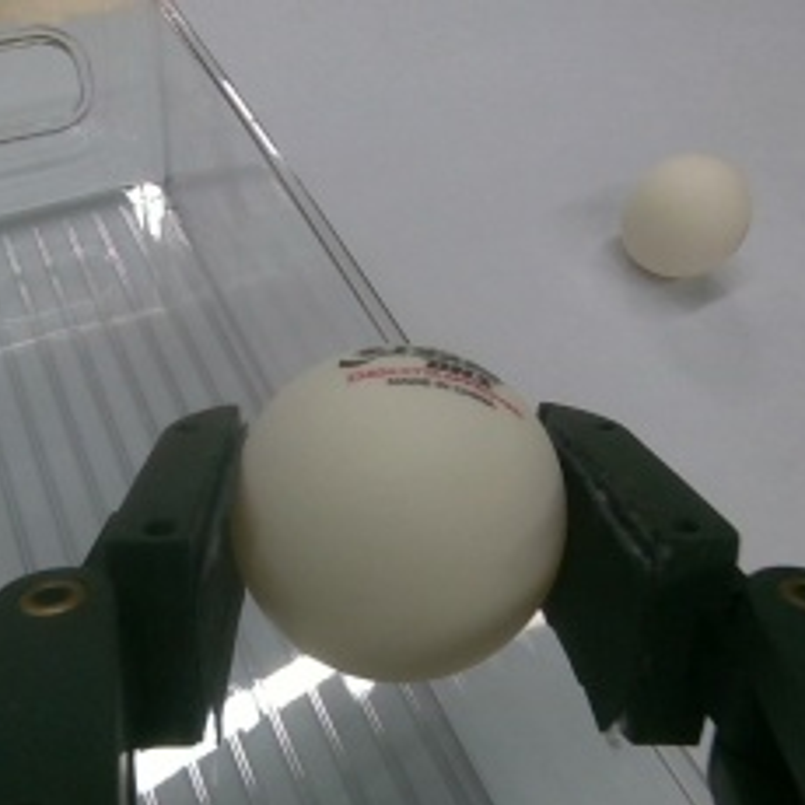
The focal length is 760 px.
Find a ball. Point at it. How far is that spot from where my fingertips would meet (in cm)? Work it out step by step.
Where the fingertips would meet: pixel (380, 470), depth: about 11.4 cm
Ball: pixel (687, 215), depth: about 23.7 cm
Forward = object depth - fingertip depth = 23.7 - 11.4 = 12.3 cm
Right of the fingertips: about 10.7 cm
Down from the fingertips: about -7.2 cm
Distance = sqrt(forward^2 + right^2 + down^2) = sqrt(12.3^2 + 10.7^2 + (-7.2)^2) = 17.8 cm
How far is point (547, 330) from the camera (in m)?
0.247
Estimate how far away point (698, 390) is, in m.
0.238
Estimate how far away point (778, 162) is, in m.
0.308
